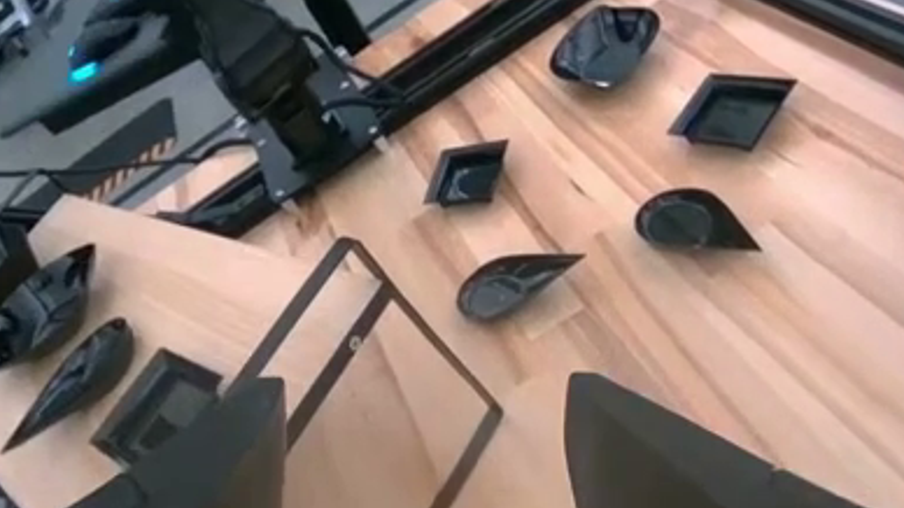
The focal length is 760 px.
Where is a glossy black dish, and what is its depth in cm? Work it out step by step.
Location: (94, 369)
Edges: (13, 448), (132, 330)
Span in pixels = √((132 - 13)² + (448 - 330)²) = 168 px
Physical span ≈ 9.3 cm
Distance from the camera = focal length × physical span / span in pixels = 760 × 9.3 / 168 = 42.1 cm
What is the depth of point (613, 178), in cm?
54.7
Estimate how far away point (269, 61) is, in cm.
63.3
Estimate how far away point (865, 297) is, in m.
0.40
